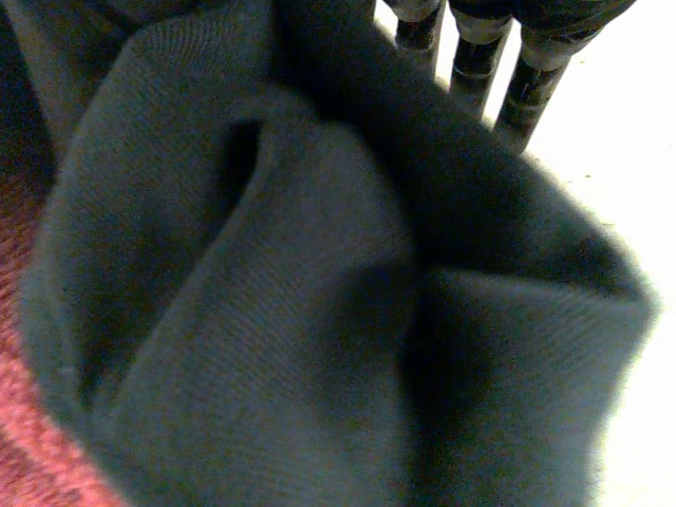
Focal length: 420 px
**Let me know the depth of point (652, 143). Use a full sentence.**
Point (652, 143) sits 481 mm from the camera.

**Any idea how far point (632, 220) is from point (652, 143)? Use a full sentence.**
distance from point (632, 220) to point (652, 143) is roughly 92 mm

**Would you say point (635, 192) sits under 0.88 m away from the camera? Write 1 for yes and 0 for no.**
1

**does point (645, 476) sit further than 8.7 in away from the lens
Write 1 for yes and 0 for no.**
1

